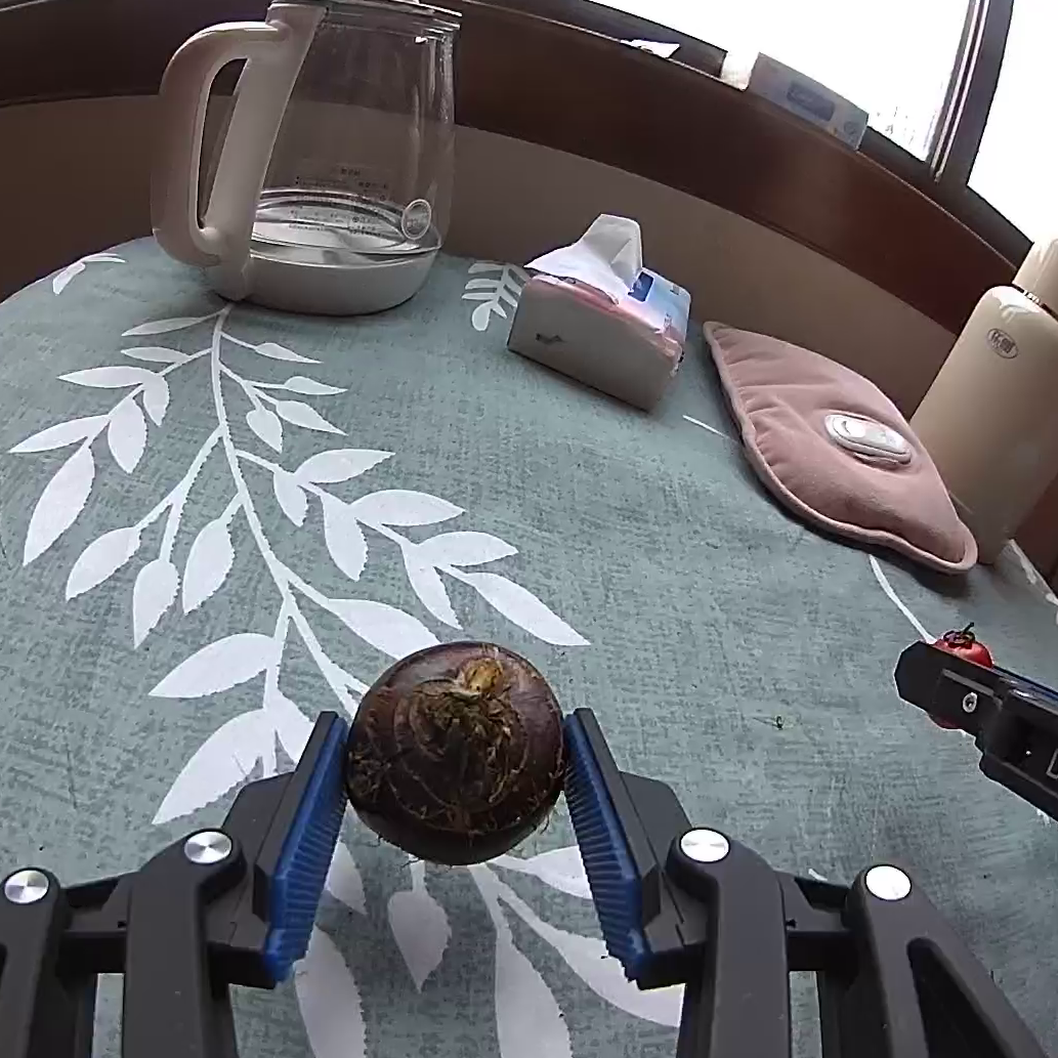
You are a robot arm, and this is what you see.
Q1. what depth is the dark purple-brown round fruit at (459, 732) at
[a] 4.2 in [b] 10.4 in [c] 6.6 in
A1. a

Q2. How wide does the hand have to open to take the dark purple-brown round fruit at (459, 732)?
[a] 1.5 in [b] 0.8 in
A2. a

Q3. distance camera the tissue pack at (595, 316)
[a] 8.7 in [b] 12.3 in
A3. b

